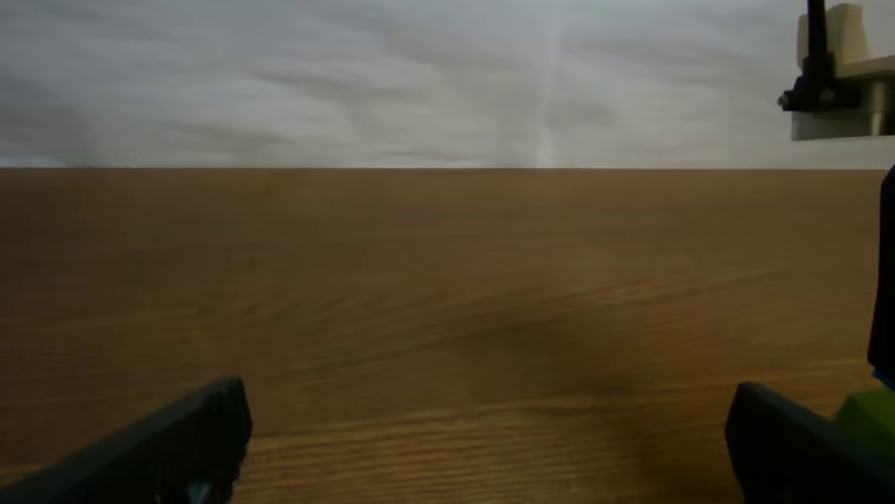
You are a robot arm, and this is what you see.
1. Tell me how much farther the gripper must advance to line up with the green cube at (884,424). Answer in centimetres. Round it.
About 10 cm, forward only.
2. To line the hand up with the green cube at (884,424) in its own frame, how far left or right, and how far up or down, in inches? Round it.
Go 7 in right and 4 in down.
